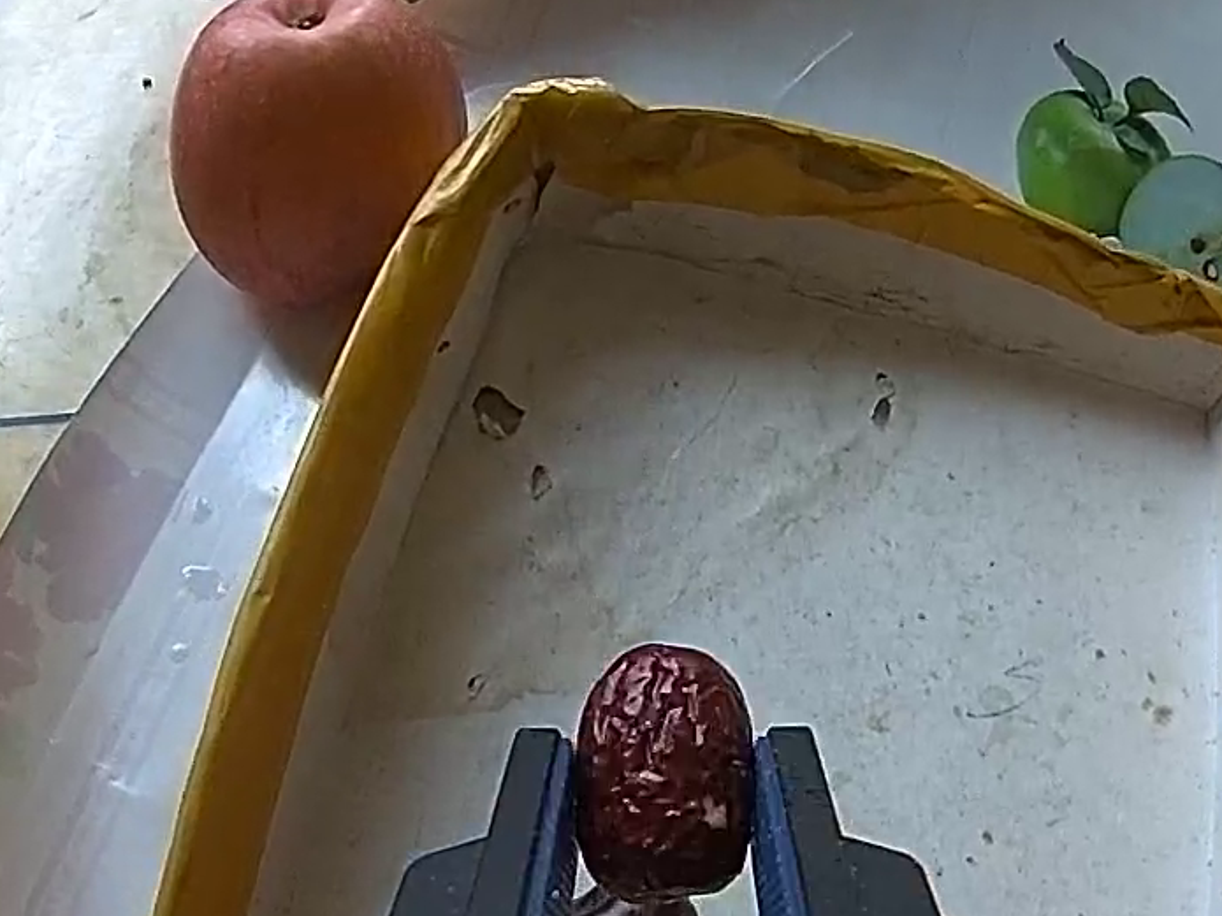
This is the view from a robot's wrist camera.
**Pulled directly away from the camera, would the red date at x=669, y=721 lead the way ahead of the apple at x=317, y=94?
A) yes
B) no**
B) no

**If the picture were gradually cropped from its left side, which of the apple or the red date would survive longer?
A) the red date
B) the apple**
A) the red date

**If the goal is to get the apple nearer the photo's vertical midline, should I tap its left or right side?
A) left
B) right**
A) left

